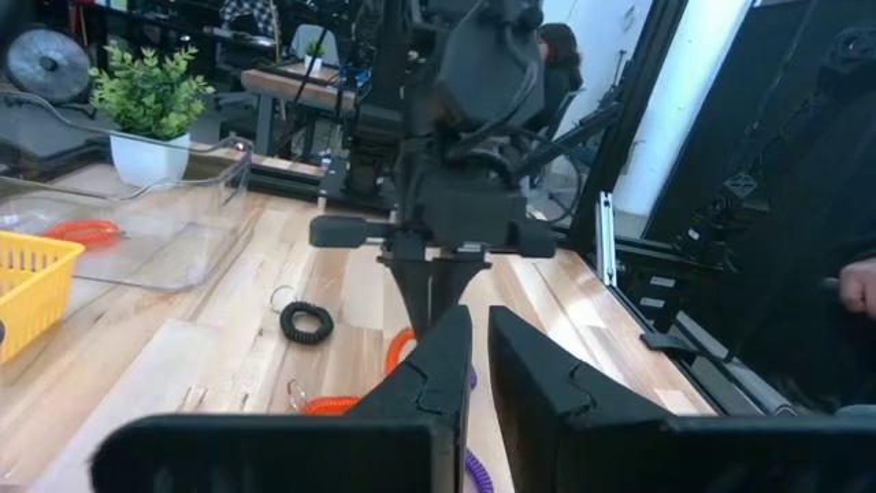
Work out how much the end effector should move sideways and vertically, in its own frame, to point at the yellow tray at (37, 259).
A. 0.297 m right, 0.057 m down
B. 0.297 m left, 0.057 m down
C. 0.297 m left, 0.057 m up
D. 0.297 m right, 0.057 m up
B
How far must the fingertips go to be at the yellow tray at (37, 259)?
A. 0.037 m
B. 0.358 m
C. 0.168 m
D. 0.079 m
B
